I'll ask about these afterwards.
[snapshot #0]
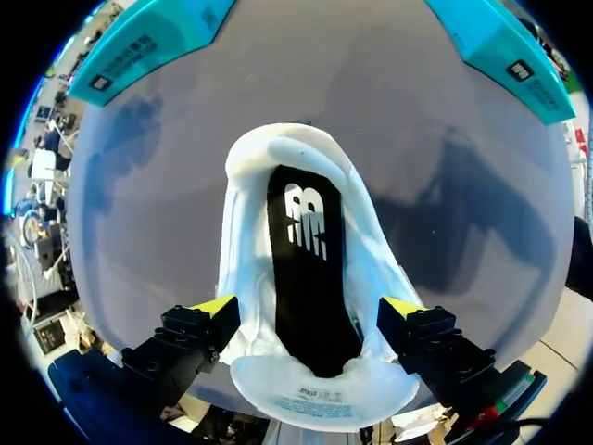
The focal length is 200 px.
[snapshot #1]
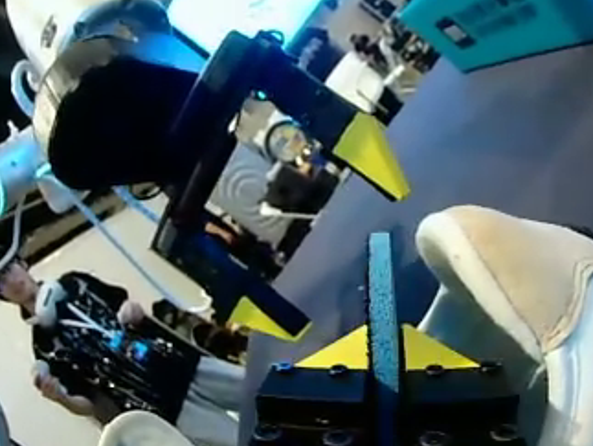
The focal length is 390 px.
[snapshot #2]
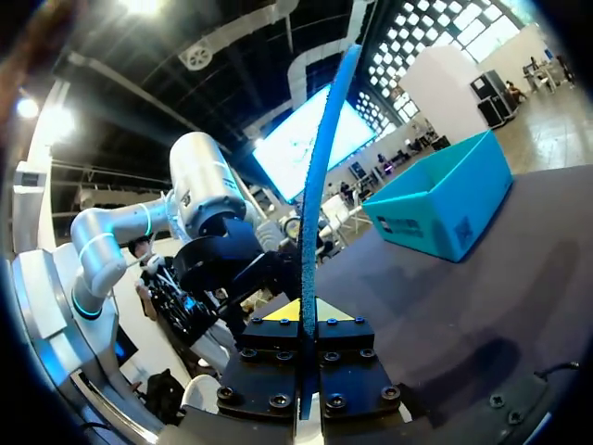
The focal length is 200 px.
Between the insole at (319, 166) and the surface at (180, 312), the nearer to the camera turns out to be the insole at (319, 166).
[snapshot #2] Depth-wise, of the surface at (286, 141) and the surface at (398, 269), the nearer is the surface at (398, 269).
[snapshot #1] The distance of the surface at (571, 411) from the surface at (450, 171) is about 361 mm.
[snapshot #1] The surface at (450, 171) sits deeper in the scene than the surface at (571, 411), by 329 mm.
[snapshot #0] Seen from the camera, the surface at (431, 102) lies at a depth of 167 mm.
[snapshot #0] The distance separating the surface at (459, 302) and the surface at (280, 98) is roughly 332 mm.
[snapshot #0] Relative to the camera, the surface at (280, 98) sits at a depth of 177 mm.
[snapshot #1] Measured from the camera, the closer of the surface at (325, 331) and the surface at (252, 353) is the surface at (325, 331).
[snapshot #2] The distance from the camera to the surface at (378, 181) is 5900 mm.
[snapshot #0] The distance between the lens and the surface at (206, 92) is 178 mm.
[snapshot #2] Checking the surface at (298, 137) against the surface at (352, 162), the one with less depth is the surface at (298, 137).
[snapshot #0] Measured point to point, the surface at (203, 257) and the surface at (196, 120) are 167 mm apart.
